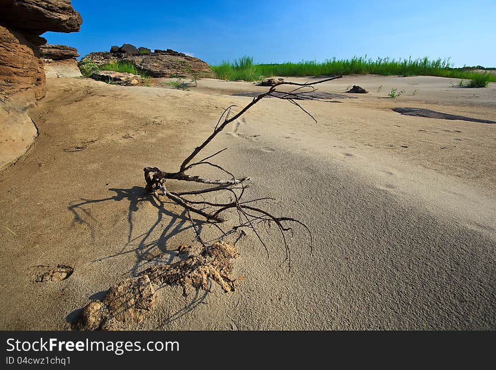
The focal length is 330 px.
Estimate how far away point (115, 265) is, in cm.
124.4
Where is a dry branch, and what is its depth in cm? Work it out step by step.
Pixel: (233, 182)
Endpoints: (190, 219), (336, 76)
Apparent size = √((336 - 190)² + (219 - 76)²) = 204 px
True size ≈ 93.4 cm
Distance from the camera = focal length × true size / apparent size = 330 × 93.4 / 204 = 151.1 cm
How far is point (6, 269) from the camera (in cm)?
122.2
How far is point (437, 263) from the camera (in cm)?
119.9
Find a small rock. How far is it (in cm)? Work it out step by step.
Pixel: (131, 299)
Endpoints: (110, 312), (152, 285)
Apparent size = √((152 - 110)² + (312 - 285)²) = 50 px
True size ≈ 16.3 cm
Distance from the camera = focal length × true size / apparent size = 330 × 16.3 / 50 = 107.6 cm
